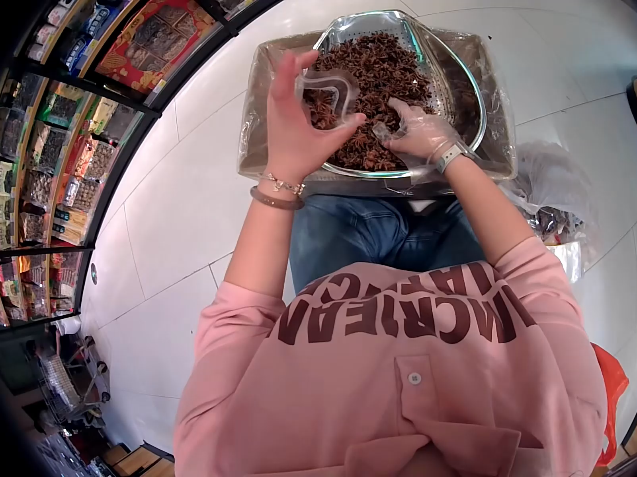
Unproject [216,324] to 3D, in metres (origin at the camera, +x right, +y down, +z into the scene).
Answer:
(-0.119, 0.098, 0.252)

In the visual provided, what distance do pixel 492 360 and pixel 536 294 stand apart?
0.314ft

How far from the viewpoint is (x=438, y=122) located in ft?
1.05

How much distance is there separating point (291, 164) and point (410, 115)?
0.22m

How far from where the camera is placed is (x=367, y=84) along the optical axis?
1.279 feet

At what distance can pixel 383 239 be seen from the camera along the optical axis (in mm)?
561

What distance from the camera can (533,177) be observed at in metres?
0.42

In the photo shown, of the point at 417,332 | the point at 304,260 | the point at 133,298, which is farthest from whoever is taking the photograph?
the point at 133,298

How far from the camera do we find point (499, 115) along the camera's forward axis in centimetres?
31.6

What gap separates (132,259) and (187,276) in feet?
1.63

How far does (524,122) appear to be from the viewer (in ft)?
1.67

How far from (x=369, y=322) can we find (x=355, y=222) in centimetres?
34.9

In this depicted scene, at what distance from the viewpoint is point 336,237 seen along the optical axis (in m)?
0.52

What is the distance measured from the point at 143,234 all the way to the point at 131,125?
57.8 centimetres

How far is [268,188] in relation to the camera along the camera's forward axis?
0.26m

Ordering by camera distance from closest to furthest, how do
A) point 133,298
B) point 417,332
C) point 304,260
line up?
point 417,332
point 304,260
point 133,298

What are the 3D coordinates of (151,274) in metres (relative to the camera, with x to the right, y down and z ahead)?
(-0.846, 0.181, 1.015)

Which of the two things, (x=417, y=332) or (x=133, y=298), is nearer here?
(x=417, y=332)

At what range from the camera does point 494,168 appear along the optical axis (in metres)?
0.36

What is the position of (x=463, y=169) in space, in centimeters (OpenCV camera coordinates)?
(18.8, -9.2, 27.2)

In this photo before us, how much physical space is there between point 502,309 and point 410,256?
0.38 meters

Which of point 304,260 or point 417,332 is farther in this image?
point 304,260
